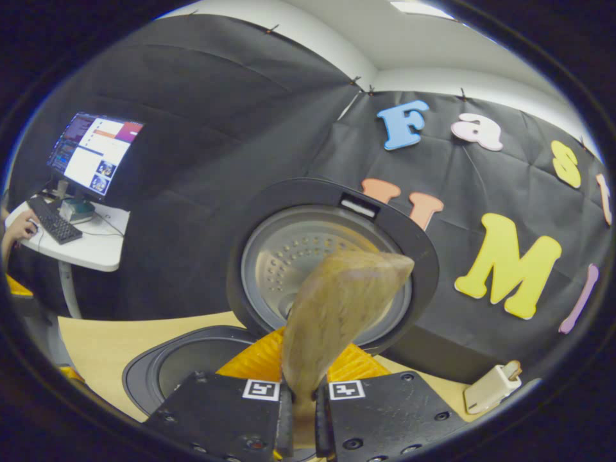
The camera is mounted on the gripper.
Distance of point column 413, row 147 from the lens, in centimetres? Answer: Around 81.8 cm
What is the depth value of point column 438, row 193, in centimetres? Answer: Around 69.3 cm
Estimate how far from the lens point column 361, row 199 is. I need it in centimetres. Answer: Around 19.7 cm
What distance is point column 204, row 212 from the camera at, in centimetres? Answer: Around 88.0 cm
Next: point column 474, row 271 or point column 272, row 202, which is closer to the camera? Answer: Point column 272, row 202
